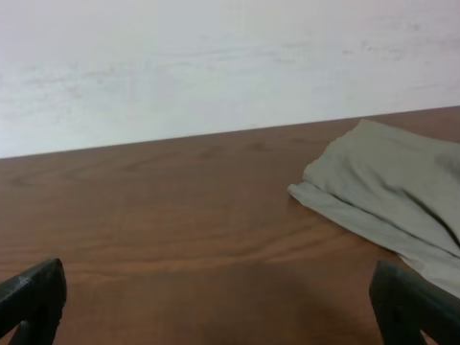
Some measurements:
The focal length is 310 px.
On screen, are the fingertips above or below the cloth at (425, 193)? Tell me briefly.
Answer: The fingertips appear below the cloth at (425, 193) in the photo.
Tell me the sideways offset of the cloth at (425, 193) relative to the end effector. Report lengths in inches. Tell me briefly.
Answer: Close to 9.7 inches to the right.
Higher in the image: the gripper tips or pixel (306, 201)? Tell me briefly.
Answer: In the image, pixel (306, 201) appears higher than the gripper tips.
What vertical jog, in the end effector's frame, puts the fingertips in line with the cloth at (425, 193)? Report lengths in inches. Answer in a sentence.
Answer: Go 4.2 inches down.
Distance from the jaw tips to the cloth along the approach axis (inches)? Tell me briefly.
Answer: 10.0 inches more.
